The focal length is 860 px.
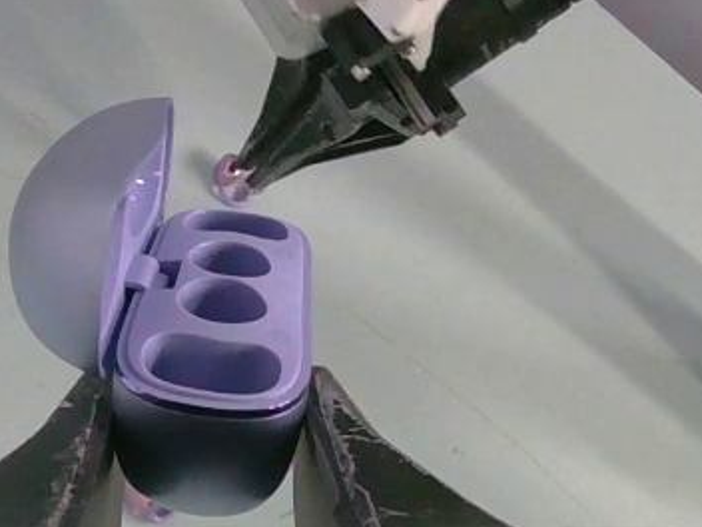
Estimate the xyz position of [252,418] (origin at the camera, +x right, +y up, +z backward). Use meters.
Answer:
(-0.013, -0.020, -0.110)

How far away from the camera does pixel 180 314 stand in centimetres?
11.6

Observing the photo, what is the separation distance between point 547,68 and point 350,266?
0.287m

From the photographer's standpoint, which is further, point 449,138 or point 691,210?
point 691,210

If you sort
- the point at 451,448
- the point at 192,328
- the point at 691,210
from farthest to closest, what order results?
1. the point at 691,210
2. the point at 451,448
3. the point at 192,328

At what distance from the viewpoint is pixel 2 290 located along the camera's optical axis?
37.6cm

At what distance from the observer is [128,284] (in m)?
0.119

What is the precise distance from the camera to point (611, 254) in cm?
61.5

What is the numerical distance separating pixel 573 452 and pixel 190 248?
421mm

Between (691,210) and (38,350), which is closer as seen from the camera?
(38,350)

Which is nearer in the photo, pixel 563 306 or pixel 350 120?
pixel 350 120

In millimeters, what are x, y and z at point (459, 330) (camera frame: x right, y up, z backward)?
(61, -39, -509)

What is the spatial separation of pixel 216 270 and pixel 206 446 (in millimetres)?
34

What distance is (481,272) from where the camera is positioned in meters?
0.542

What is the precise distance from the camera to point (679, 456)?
55.3 centimetres

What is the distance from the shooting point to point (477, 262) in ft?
1.785

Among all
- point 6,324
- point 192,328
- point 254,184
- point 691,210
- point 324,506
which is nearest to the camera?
point 324,506

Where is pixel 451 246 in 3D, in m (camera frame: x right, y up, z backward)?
(0.059, 0.010, -0.539)

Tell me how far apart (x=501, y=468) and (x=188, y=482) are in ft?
1.333

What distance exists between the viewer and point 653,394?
0.568 meters

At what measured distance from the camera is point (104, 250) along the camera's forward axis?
4.33 inches

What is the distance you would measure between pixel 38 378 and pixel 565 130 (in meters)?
0.438

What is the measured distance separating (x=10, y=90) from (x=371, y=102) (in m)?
0.220
